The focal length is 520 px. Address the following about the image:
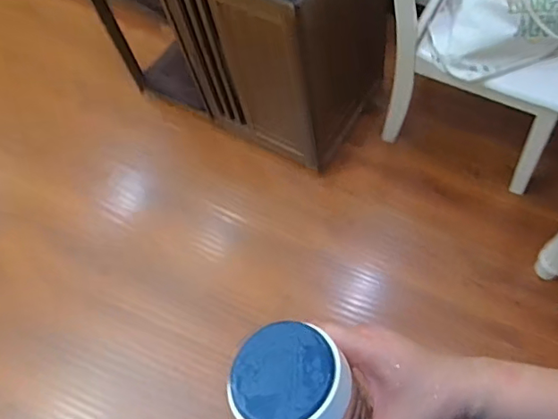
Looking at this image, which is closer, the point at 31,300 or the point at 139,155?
the point at 31,300

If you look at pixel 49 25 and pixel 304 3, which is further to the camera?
pixel 49 25

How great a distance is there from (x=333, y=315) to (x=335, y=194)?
13.84 inches

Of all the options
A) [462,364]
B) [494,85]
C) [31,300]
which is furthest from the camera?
[31,300]

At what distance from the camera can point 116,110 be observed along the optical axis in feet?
6.26

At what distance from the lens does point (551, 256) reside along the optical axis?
1221mm

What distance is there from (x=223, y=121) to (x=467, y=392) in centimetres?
134.7

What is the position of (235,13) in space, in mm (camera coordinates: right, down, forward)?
(-79, -418, 1127)

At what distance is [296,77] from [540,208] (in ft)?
2.83

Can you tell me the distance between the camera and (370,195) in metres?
1.46

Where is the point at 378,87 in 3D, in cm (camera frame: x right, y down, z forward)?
(32.6, -39.2, 160.3)

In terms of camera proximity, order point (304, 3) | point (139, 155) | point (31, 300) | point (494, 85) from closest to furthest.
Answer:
point (304, 3), point (494, 85), point (31, 300), point (139, 155)

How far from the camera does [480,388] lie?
33.4cm

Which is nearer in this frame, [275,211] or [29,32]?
[275,211]

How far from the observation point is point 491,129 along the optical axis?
1.52m

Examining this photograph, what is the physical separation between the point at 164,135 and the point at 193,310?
697 mm

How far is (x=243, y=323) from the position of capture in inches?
54.12

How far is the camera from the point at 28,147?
72.64 inches

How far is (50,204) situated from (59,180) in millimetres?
86

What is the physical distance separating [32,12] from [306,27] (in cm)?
142.5

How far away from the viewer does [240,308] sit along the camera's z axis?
1403 millimetres

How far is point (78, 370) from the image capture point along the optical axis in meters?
1.46

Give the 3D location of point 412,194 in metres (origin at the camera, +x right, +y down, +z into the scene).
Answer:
(0.385, -0.044, 1.420)
